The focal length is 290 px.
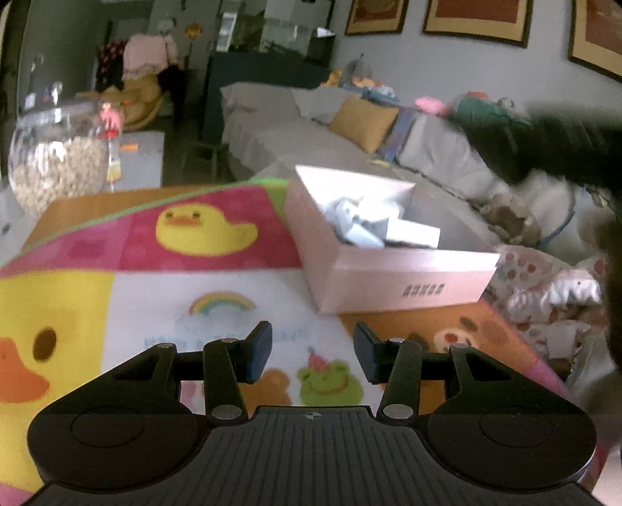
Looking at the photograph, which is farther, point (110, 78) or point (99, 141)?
point (110, 78)

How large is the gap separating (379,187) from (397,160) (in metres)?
0.958

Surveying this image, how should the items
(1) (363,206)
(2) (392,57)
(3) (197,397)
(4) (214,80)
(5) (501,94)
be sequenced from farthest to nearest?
1. (4) (214,80)
2. (2) (392,57)
3. (5) (501,94)
4. (1) (363,206)
5. (3) (197,397)

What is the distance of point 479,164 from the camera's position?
35.57 inches

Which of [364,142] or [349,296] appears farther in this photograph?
[364,142]

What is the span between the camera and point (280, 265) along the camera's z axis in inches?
11.57

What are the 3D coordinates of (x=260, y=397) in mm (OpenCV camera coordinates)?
(-32, 90, 169)

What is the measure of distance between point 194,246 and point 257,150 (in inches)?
40.89

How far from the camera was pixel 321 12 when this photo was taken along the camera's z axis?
194.7 centimetres

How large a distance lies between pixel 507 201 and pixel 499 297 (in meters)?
0.460

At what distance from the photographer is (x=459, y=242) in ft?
1.077

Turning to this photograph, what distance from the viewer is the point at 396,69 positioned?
1.470 metres

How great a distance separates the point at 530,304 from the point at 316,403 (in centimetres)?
38.1

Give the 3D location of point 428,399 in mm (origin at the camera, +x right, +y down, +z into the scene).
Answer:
(87, 106, 185)

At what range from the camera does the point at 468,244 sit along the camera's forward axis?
313 mm

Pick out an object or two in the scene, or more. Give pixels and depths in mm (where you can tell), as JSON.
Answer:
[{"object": "grey-covered sofa", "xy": [271, 116]}, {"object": "colourful cartoon play mat", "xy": [202, 233], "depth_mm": 312}, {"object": "mustard cushion", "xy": [363, 122], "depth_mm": 1300}]

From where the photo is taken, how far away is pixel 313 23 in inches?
79.94

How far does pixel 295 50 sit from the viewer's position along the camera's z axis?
201.0 cm
